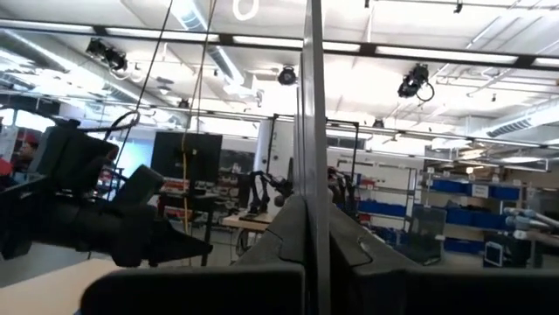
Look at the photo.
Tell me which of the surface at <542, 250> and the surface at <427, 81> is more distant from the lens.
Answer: surface at <427, 81>
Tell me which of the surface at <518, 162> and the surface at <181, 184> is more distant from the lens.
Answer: surface at <518, 162>
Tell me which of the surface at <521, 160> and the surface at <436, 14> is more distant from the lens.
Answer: surface at <521, 160>
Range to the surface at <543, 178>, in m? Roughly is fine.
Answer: 4.8
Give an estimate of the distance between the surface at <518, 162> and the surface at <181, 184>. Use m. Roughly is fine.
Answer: 5.8
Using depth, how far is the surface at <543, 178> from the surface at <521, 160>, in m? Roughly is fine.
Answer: 0.4
